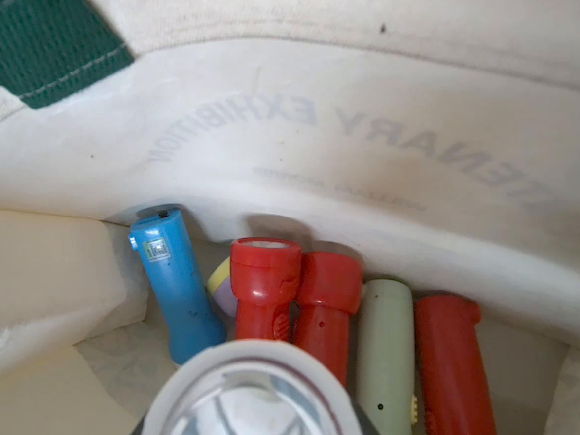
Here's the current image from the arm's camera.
Which side of the frame, right or left, would you cut away to lose the red flashlight at pixel (x=265, y=259) while keeping the blue flashlight at pixel (x=160, y=240)? Answer: right
Suppose this photo were printed on window glass so it reads correctly from indoors. Seen from outdoors, is the blue flashlight at pixel (x=160, y=240) to the right or left of the red flashlight at pixel (x=265, y=259)? Answer: right
